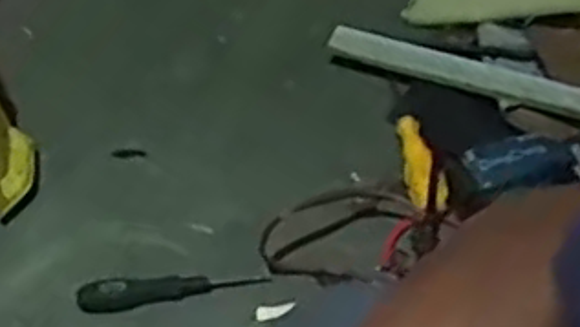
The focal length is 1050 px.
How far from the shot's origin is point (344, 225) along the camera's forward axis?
0.934m

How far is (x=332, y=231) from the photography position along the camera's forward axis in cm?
93.4

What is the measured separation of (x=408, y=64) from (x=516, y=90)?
0.104 meters

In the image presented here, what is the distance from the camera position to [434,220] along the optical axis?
898mm

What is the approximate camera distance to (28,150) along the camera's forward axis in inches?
37.92

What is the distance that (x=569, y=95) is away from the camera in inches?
38.29

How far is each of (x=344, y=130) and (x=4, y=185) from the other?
335mm

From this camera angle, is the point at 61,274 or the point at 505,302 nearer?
the point at 505,302

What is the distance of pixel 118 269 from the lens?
89.8cm

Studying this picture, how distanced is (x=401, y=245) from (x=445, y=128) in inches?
6.43

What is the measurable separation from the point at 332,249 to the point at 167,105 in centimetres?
25.1

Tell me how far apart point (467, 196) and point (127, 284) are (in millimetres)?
306

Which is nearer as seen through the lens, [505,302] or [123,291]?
[505,302]

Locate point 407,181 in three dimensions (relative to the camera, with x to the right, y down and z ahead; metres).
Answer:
(0.107, 0.017, 0.966)

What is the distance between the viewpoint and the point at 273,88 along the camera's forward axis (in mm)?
1043

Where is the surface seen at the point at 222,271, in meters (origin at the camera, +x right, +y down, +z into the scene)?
(-0.058, 0.093, 0.902)

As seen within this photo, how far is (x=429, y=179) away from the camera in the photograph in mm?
929

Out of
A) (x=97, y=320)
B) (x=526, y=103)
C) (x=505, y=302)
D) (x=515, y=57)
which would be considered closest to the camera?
(x=505, y=302)

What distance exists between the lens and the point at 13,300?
86.9 cm

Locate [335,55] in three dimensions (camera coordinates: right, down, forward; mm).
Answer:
(44, -105, 1026)

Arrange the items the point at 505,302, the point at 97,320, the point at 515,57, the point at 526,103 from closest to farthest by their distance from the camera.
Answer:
the point at 505,302
the point at 97,320
the point at 526,103
the point at 515,57

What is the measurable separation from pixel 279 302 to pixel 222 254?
67 mm

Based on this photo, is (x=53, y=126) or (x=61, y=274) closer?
(x=61, y=274)
